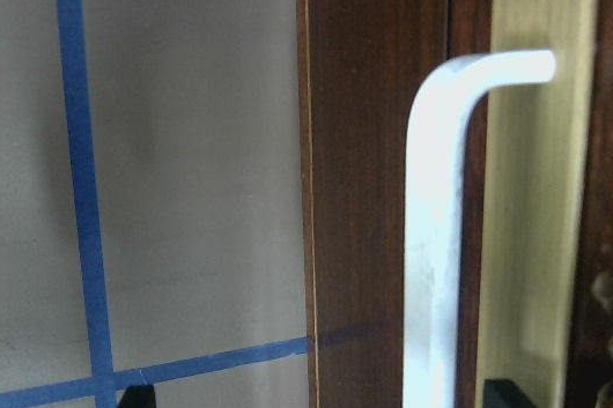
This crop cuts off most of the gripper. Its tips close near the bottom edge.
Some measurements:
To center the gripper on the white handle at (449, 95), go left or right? right
